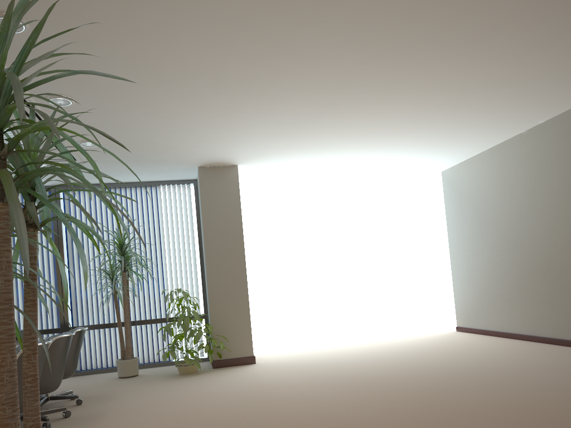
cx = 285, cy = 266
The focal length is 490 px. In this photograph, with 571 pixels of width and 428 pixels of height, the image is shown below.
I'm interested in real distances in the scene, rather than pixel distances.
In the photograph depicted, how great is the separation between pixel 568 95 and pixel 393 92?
221 centimetres

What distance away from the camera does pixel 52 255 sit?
7.84 metres

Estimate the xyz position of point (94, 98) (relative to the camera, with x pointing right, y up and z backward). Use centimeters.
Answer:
(-180, 158, -463)

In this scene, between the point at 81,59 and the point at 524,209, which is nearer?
the point at 81,59

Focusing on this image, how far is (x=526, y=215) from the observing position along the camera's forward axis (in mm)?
7155

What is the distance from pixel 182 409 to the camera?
4879 mm

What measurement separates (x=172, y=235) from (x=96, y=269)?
4.36 ft

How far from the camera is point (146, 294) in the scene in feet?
26.6

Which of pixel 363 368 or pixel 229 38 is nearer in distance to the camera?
pixel 229 38

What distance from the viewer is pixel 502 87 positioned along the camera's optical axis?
526 centimetres

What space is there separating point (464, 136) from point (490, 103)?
1.30 meters

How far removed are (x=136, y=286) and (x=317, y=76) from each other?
4.92 metres

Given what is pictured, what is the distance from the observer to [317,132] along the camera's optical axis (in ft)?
20.5

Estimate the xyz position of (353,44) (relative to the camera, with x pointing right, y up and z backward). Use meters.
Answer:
(0.56, 1.81, -4.01)

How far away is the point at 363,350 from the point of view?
785 centimetres

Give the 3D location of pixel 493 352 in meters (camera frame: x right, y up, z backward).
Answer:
(2.79, -1.16, -6.59)

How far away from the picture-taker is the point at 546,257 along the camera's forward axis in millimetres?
6823

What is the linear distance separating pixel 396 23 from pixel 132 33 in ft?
6.45

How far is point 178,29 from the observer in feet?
11.7

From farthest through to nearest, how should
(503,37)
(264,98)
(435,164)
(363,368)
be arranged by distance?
(435,164)
(363,368)
(264,98)
(503,37)

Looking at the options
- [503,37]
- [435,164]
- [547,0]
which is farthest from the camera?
[435,164]

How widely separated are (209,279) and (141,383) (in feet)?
5.79
